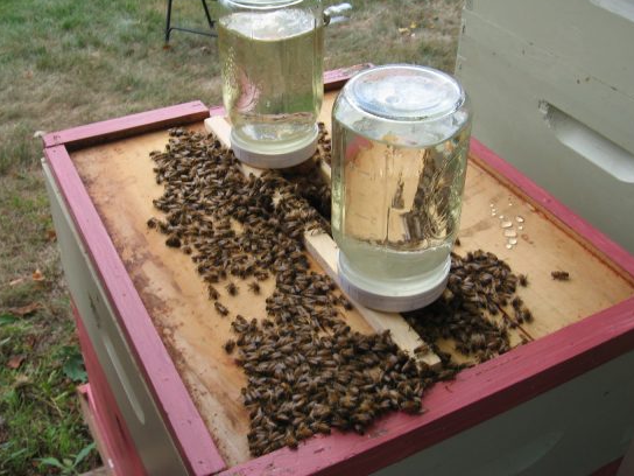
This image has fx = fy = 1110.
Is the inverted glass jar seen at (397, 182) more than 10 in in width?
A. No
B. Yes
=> A. No
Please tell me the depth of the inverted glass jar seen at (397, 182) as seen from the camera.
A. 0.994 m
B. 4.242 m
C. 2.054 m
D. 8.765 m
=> A. 0.994 m
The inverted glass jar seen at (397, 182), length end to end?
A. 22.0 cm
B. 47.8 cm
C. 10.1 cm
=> A. 22.0 cm
